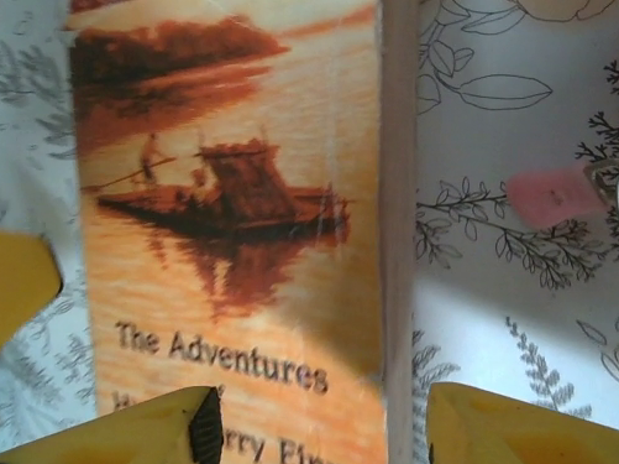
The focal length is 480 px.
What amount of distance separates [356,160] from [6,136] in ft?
0.53

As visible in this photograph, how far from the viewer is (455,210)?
0.12m

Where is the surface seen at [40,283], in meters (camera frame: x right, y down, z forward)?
(-0.063, 0.012, 0.114)

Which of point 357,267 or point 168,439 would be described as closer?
point 168,439

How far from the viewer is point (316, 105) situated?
0.345 feet

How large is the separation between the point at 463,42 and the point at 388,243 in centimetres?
5.3

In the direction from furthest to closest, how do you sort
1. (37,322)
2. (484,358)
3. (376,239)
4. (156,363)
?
(37,322), (156,363), (484,358), (376,239)

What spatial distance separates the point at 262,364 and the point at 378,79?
7.6 centimetres

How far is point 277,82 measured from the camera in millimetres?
110

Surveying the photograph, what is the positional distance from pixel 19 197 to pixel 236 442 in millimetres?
135

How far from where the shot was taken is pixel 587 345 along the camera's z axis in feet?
0.37

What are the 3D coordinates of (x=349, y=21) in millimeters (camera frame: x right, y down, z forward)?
(8, -43, 97)

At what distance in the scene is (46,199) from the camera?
188mm

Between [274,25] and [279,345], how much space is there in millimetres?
76

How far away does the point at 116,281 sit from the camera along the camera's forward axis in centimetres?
14.9

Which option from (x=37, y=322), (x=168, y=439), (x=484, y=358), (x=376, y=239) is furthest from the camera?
(x=37, y=322)

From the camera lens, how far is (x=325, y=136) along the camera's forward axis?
10.5 centimetres

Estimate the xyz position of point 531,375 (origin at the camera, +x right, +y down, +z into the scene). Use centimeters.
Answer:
(5.5, 3.6, 11.9)

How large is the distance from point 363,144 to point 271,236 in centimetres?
3.4

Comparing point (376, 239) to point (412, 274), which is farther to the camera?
point (412, 274)

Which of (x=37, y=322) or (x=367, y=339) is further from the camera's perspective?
(x=37, y=322)

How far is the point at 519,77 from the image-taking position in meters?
0.11

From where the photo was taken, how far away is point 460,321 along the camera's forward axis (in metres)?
0.12
